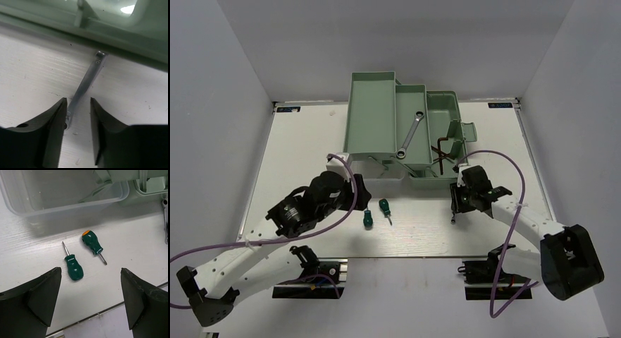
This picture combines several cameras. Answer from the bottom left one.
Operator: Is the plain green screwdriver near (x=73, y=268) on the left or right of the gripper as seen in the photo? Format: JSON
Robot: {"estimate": "left"}
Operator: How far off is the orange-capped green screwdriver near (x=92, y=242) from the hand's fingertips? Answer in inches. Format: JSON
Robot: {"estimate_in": 7.0}
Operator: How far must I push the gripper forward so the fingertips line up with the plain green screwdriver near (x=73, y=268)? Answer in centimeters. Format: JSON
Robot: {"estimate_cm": 8.9}
